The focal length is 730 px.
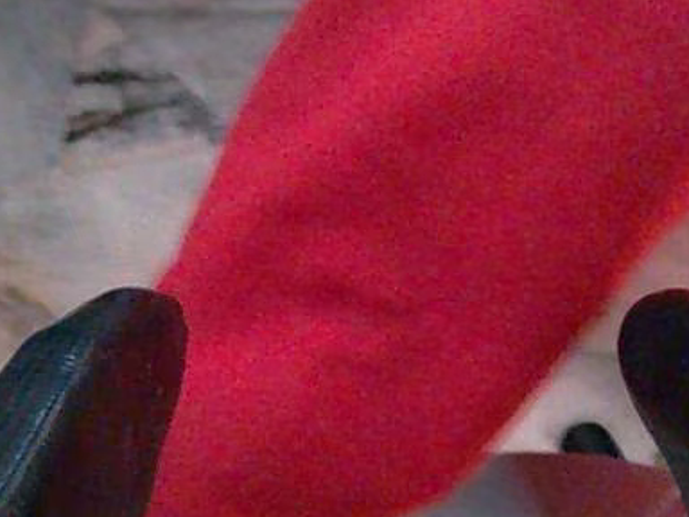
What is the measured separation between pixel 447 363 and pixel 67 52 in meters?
0.856

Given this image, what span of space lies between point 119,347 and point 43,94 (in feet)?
2.769

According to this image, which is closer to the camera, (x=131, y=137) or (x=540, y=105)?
(x=540, y=105)

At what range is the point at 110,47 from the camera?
33.78 inches

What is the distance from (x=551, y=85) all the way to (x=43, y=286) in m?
0.742

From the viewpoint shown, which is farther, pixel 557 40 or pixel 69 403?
pixel 557 40

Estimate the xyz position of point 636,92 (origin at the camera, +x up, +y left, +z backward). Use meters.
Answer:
(0.022, -0.039, -0.097)

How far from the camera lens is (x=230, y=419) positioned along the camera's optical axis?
11.2cm

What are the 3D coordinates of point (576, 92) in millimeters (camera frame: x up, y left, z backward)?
(22, -31, -98)

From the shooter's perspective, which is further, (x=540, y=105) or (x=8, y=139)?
(x=8, y=139)

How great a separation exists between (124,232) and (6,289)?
13.2cm

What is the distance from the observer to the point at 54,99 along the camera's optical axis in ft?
2.736

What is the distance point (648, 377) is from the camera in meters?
0.095

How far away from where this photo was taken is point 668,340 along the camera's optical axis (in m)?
0.089

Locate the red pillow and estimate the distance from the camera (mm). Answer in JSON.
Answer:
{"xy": [496, 166], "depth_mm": 101}

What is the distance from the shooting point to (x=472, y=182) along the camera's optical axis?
10.2 centimetres

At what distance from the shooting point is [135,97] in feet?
2.766

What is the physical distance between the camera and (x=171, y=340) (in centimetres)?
9.7
